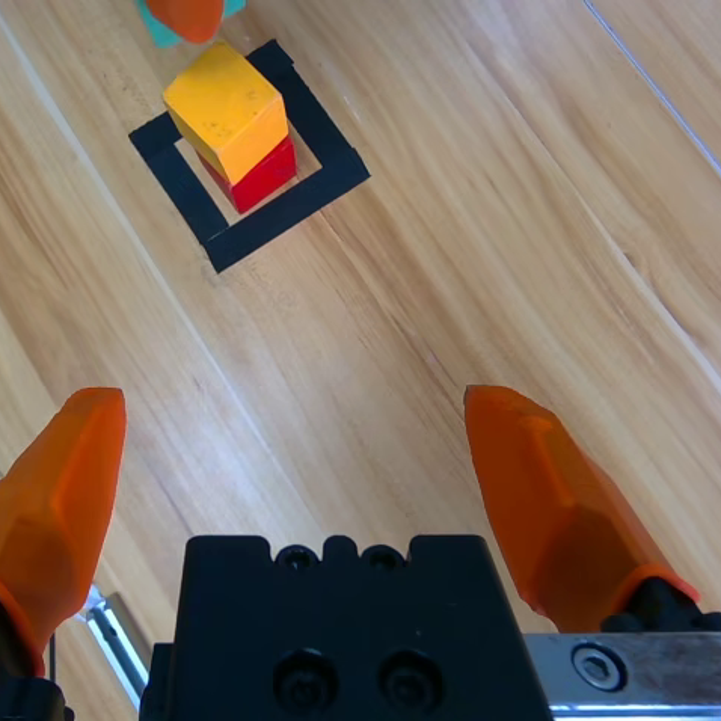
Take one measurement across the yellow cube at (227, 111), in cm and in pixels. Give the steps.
Real size ≈ 5.2 cm
Edges: (186, 70), (269, 152)
Size in pixels = √((269 - 186)² + (152 - 70)²) = 117 px
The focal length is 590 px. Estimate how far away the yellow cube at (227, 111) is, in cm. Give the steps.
Distance from the camera = focal length × real size / size in pixels = 590 × 5.2 / 117 = 26.2 cm
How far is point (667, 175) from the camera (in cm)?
31.5
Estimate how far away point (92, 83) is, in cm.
35.4
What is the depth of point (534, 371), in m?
0.314
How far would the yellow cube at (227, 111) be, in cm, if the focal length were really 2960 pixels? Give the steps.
Distance from the camera = focal length × real size / size in pixels = 2960 × 5.2 / 117 = 131.6 cm
